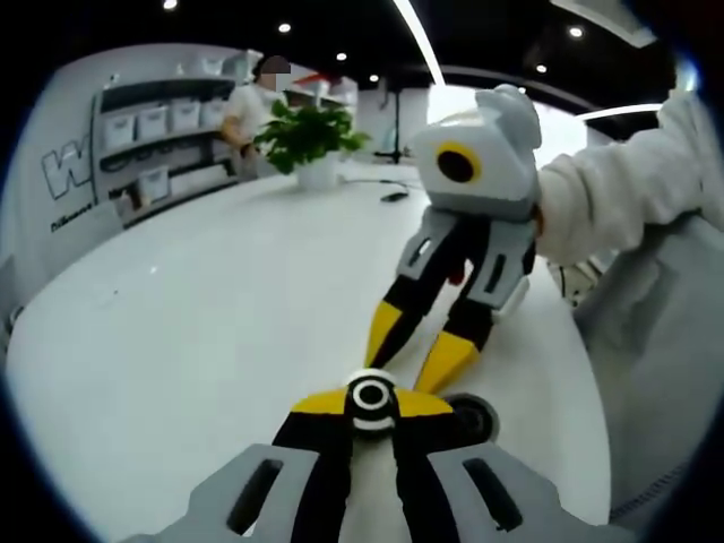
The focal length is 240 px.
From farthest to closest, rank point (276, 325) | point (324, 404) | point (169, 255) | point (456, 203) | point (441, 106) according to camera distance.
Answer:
point (441, 106) > point (169, 255) > point (276, 325) > point (456, 203) > point (324, 404)

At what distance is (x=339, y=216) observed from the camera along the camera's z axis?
0.465m

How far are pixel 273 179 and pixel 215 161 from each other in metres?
1.791

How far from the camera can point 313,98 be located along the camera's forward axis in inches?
104.63

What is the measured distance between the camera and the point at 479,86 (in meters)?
3.398

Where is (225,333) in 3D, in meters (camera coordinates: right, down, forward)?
(-0.125, 0.048, 0.180)

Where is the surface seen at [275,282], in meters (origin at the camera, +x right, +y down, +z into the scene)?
(-0.103, 0.005, 0.254)

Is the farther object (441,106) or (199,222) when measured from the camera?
(441,106)

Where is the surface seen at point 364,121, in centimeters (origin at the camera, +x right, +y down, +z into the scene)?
(-6.6, -312.5, 408.7)

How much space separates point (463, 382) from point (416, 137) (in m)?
0.165

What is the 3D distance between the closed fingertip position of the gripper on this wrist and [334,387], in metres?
0.041

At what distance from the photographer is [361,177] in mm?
969

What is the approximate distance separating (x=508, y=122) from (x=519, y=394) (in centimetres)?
17.6

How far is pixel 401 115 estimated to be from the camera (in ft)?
13.823

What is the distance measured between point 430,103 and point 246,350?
17.832 feet

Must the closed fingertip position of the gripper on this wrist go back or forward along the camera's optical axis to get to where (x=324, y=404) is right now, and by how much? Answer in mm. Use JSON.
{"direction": "back", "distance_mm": 25}

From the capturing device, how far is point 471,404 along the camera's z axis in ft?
0.368

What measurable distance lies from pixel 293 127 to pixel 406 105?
4.863 m

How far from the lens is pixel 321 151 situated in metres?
0.624

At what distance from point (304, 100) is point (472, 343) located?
3792mm

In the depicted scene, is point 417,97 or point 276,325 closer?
point 276,325

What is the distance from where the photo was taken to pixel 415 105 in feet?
13.221

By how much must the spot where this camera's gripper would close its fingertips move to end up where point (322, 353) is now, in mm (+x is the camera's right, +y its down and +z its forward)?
(-37, -2, 55)

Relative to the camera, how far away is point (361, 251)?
0.323 meters

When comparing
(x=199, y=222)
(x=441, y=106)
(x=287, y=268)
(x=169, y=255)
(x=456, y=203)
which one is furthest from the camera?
(x=441, y=106)

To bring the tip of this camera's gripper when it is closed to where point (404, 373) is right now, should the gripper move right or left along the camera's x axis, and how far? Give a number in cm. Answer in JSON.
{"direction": "right", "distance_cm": 2.2}

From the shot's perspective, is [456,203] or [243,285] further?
[243,285]
